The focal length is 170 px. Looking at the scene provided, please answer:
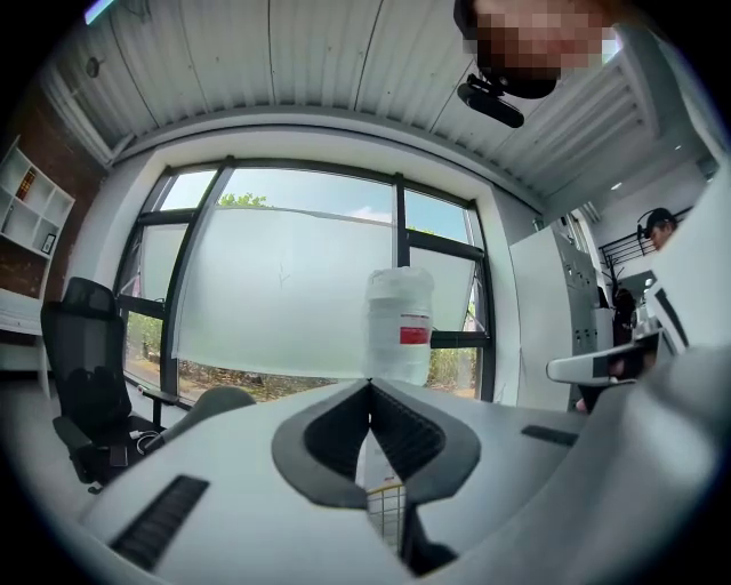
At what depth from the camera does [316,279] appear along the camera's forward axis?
1.183m

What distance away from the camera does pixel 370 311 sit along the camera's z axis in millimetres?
583

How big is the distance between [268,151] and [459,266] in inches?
80.96

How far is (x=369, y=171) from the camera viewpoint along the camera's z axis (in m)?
1.431

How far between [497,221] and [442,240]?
60.8 cm

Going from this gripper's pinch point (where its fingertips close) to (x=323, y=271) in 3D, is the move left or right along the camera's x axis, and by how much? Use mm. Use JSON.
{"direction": "left", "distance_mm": 303}

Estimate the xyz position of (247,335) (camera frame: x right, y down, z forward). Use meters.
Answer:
(-0.797, 0.282, 1.018)

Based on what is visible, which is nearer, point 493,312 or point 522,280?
point 522,280

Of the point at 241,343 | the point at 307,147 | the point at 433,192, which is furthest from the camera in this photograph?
the point at 433,192

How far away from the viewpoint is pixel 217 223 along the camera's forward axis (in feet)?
3.609

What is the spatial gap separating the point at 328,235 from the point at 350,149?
0.812 metres

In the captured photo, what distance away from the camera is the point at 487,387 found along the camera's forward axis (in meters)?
1.214

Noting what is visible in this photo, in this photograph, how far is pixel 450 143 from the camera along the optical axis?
1229 mm

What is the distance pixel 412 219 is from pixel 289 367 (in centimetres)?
154.5

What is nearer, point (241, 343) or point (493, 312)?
point (241, 343)

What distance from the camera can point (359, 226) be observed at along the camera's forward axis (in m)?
1.328

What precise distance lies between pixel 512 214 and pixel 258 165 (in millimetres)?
2555

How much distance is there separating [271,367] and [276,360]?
2.49 inches

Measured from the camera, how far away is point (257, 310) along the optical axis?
1.064 meters

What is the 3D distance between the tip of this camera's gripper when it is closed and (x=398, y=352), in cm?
45.1

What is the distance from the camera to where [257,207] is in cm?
119.2

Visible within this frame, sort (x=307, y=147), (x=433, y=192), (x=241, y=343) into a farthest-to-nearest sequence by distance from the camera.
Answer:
(x=433, y=192)
(x=307, y=147)
(x=241, y=343)

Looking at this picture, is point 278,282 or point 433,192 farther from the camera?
point 433,192

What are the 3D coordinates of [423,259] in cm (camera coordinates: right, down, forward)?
(48.2, -28.1, 137.5)

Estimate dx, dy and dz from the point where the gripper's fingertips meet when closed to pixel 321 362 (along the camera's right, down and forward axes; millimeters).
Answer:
(-299, 408, 976)

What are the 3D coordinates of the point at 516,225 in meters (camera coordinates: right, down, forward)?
(1.530, -0.688, 1.340)

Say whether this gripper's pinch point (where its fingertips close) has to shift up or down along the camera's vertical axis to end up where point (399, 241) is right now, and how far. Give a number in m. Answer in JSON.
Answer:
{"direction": "up", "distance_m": 0.453}
